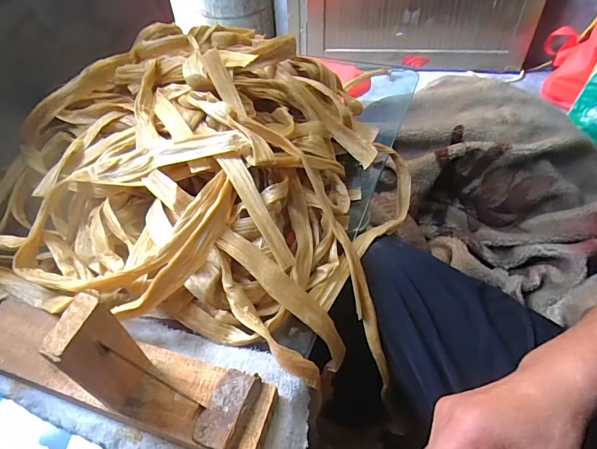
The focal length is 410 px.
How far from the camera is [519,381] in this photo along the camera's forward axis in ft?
0.931

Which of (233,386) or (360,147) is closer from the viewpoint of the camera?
(233,386)

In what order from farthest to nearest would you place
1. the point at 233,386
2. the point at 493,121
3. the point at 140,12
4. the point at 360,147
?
1. the point at 493,121
2. the point at 140,12
3. the point at 360,147
4. the point at 233,386

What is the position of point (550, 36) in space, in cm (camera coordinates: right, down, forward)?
(97.6, -73.3, 163.5)

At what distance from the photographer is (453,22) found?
1619 millimetres

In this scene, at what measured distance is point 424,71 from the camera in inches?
67.45

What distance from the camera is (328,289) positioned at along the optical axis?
15.67 inches

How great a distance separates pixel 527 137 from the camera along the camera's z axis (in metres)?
0.797

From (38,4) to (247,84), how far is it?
1.166 ft

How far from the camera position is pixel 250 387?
30.7 cm

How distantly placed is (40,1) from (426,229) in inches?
28.68

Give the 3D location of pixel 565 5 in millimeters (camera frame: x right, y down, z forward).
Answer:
(991, -816, 1569)

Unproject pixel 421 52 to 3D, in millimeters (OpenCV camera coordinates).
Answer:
(503, -709, 1700)

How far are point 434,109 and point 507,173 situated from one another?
0.226m

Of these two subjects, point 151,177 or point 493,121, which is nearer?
point 151,177

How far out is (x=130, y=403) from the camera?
0.311 meters

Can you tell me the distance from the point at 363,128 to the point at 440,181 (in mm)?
320

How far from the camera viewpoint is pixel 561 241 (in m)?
0.742

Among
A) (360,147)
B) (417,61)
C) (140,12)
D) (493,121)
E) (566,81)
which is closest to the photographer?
(360,147)

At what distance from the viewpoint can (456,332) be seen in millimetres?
392

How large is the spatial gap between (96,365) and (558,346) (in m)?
0.320

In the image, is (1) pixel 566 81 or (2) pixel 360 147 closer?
(2) pixel 360 147

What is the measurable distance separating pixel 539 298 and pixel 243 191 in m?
0.577
